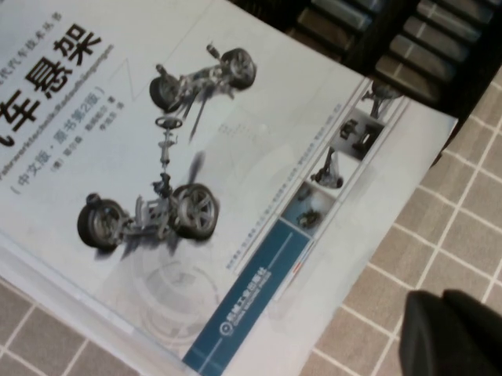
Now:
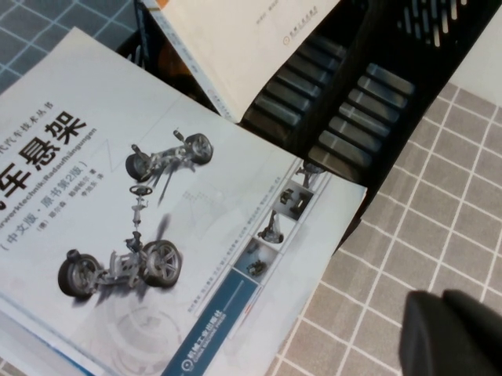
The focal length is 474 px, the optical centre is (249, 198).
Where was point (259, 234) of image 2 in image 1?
[312, 177]
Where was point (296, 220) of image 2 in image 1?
[360, 160]
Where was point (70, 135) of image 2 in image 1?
[84, 53]
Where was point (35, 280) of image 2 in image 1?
[52, 229]
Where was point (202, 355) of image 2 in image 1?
[243, 318]
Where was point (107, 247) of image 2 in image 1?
[132, 192]
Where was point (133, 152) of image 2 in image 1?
[158, 74]
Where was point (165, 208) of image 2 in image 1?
[197, 145]
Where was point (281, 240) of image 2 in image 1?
[339, 185]
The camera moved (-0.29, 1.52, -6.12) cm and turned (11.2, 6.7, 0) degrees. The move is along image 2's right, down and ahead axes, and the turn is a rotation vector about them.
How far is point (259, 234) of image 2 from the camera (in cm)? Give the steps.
Same point in image 1: (312, 177)
Lens distortion: small
With the camera's turn undone = (312, 177) rotated by (-11.2, -6.7, 0) degrees = (256, 270)
Parallax in y = 270 - 234 = 36 px
Pixels from centre = 270 - 198 = 72 px
Depth = (focal length · move down - pixels from centre · move ahead) / parallax = (474 · 1.52 - 72 · (-6.12)) / 36 = (720.48 - (-440.64)) / 36 = 1161.12 / 36 = 32.3 cm
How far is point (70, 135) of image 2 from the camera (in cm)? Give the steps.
Same point in image 1: (84, 53)
Lens distortion: small
With the camera's turn undone = (84, 53) rotated by (-11.2, -6.7, 0) degrees = (27, 145)
Parallax in x = 27 - 70 = -43 px
Pixels from centre = 27 - 249 = -222 px
Depth = (focal length · move right - pixels from centre · move ahead) / parallax = (474 · (-0.29) - (-222) · (-6.12)) / (-43) = (-137.46 - 1358.64) / (-43) = -1496.1 / (-43) = 34.8 cm
